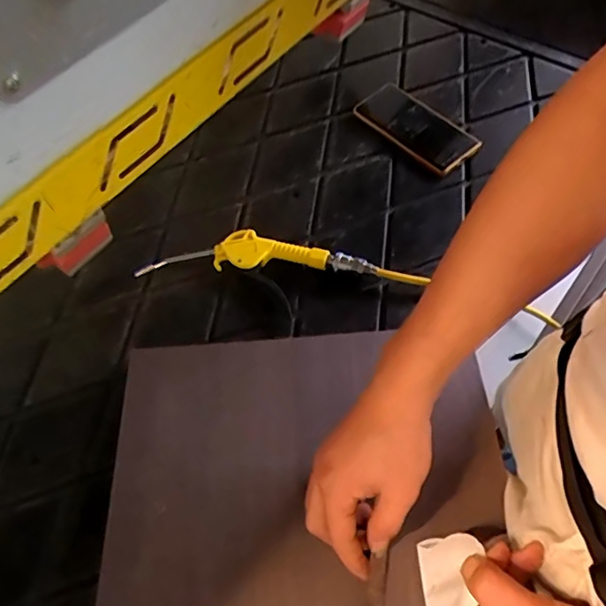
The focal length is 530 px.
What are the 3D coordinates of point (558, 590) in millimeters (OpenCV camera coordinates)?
(174, 195, 359)

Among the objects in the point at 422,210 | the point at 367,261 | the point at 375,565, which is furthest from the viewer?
the point at 422,210

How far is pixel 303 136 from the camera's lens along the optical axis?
28.17 inches

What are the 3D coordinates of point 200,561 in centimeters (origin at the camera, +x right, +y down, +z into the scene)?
(-8.3, 20.9, 42.7)

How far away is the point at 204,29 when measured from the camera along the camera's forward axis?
358 mm

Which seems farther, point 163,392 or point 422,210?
point 422,210

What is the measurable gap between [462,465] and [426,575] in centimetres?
9.6

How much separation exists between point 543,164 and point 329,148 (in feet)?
1.292

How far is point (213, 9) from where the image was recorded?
356 millimetres

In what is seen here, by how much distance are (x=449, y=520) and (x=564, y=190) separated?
27.8 centimetres

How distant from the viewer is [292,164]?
69.1cm

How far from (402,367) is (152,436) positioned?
0.804ft

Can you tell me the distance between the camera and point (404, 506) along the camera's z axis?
389mm

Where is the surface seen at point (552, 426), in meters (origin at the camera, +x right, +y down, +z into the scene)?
(0.180, 0.089, 0.381)

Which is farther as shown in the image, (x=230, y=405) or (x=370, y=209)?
(x=370, y=209)

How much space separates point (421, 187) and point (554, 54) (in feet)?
1.129

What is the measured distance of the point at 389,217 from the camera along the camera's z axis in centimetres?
63.4

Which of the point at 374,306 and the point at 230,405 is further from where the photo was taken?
the point at 374,306

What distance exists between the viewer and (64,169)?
32.4 cm

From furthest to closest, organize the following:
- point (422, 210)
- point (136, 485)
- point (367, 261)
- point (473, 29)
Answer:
point (473, 29)
point (422, 210)
point (367, 261)
point (136, 485)

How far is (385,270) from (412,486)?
26.1cm

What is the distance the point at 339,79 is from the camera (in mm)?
767

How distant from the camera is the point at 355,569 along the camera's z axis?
1.321 feet
